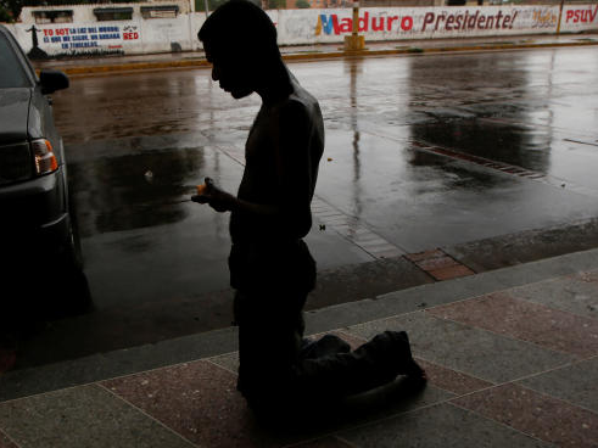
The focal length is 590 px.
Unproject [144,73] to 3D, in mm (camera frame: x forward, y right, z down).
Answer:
(19532, -5222, -5059)

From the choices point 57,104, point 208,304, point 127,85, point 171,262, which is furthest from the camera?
point 127,85

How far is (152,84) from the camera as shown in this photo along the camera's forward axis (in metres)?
15.9

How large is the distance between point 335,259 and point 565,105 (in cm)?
852

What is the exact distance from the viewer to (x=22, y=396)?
2.64 m

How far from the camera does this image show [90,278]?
158 inches

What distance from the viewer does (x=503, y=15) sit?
37563 mm

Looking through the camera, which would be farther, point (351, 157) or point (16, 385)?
point (351, 157)

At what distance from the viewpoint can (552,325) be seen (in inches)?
127

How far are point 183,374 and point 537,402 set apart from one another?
1.58 metres

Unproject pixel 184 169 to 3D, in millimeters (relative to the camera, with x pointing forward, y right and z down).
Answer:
(6824, -1345, -634)

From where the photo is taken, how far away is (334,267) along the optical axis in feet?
13.7

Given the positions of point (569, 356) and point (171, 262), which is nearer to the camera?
point (569, 356)

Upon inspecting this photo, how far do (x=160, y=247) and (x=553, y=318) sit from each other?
279 cm

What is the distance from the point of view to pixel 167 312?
352 centimetres

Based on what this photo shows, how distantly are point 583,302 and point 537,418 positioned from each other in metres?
1.26

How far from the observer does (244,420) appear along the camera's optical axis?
2.47 m

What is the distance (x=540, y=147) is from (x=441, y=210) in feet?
10.1

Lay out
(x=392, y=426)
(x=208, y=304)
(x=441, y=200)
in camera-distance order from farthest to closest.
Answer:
(x=441, y=200), (x=208, y=304), (x=392, y=426)

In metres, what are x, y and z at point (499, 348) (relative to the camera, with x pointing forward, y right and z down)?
(2.99, 0.99, 0.62)

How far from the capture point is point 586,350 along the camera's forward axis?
9.79ft

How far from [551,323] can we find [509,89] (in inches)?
433

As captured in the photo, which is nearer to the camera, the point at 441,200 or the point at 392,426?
the point at 392,426
